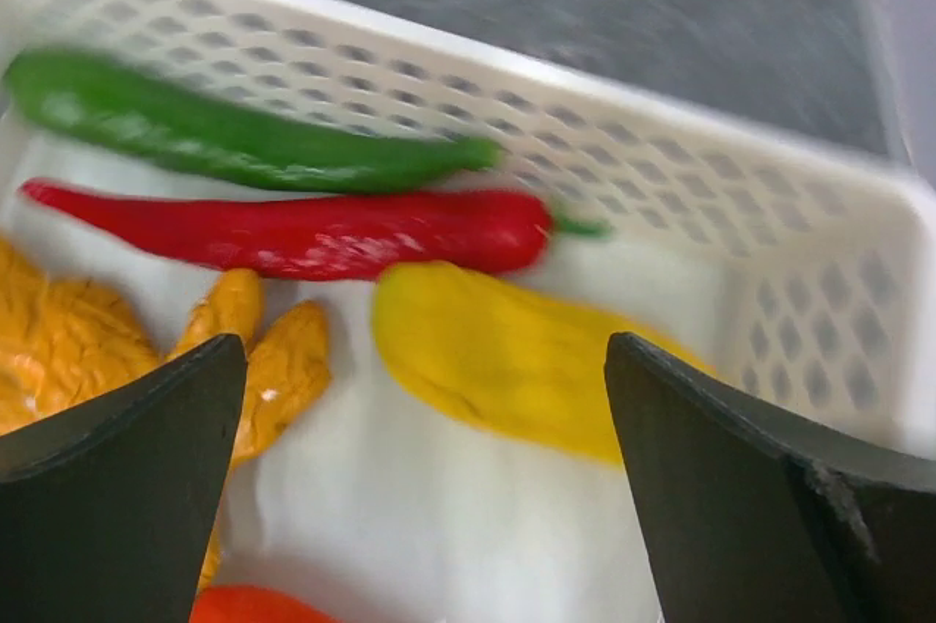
If the wrist camera rolled 180 degrees about its lens axis, on which side of the green pepper at 85,96 would the red chili at 336,238 appear, right or left? Left.
In image coordinates where y increases downward, which object has the smaller y value: the green pepper at 85,96 or the red chili at 336,238? The green pepper.
Suppose the picture is spun 180°: on which side of the red chili at 336,238 does the green pepper at 85,96 land, right or left? Right.
